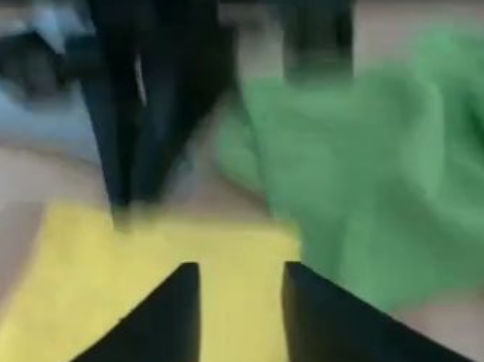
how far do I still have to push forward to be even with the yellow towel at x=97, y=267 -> 141 millimeters from the fingertips.
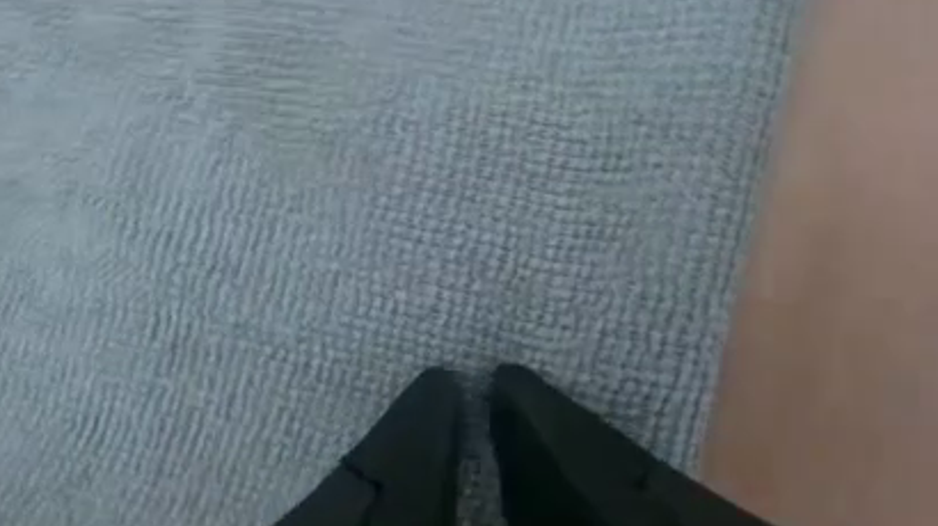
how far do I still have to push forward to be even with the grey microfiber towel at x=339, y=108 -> 16 millimeters from the fingertips.
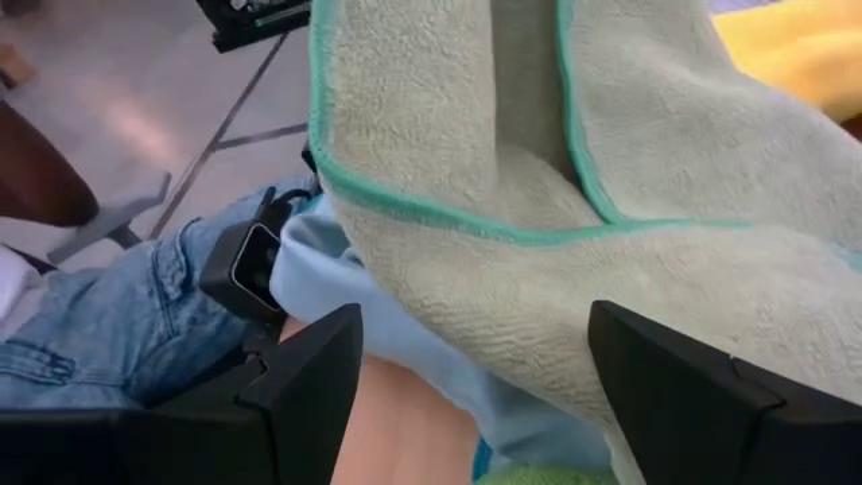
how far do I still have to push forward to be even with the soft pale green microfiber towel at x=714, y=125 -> 58 millimeters from the fingertips.
